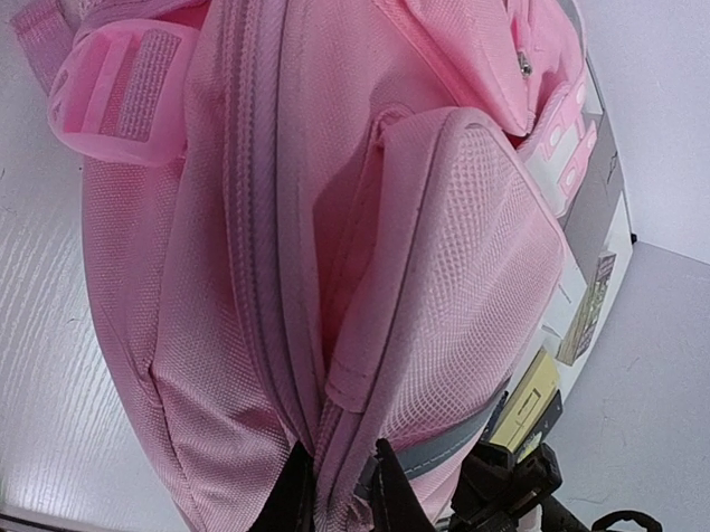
Of pixel (521, 406) and pixel (139, 134), which has the smaller depth? Answer in a sentence.
The nearer to the camera, of pixel (521, 406) and pixel (139, 134), is pixel (139, 134).

is pixel (661, 324) behind pixel (415, 266) depth-wise
Return a boolean.
true

distance camera pixel (143, 122)
Use centimeters. Answer in a sentence.
From the viewpoint of this photo, pixel (143, 122) is 10.7 cm away.

If I drew a straight line from pixel (415, 266) to pixel (143, 122), how long would it be? Use centimeters. Answer in a sentence.
The estimated distance from pixel (143, 122) to pixel (415, 266) is 9.9 cm.

Estimate the real-world distance between pixel (214, 447) and pixel (139, 134). Use centimeters. Answer in a sentence.
Measured point to point, pixel (214, 447) and pixel (139, 134) are 10.2 cm apart.

how far away is pixel (214, 447) from the camera in this shot
Use centimeters. Answer in a sentence.
The camera is separated from pixel (214, 447) by 9.9 cm.

How much distance separates the camera from pixel (396, 306)? Use centimeters. Answer in a sentence.
From the lens, pixel (396, 306) is about 8.3 cm away.

